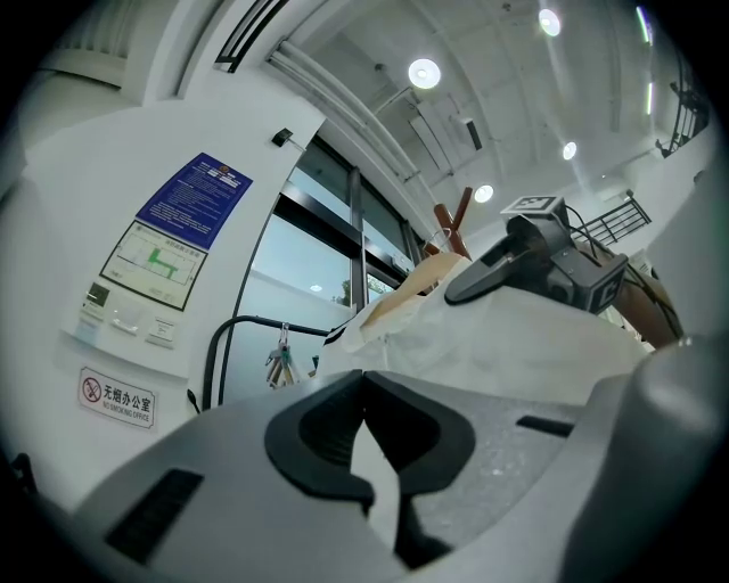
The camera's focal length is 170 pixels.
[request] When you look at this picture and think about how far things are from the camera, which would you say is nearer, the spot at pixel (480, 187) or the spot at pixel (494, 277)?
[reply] spot at pixel (494, 277)
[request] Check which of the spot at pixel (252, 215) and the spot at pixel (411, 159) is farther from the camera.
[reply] spot at pixel (411, 159)
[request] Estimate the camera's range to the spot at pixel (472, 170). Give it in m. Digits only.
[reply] 3.37
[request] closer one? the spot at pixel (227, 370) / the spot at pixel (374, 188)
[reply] spot at pixel (227, 370)
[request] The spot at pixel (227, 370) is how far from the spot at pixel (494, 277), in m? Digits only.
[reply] 0.93
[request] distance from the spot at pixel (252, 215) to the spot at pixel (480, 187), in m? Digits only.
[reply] 4.95
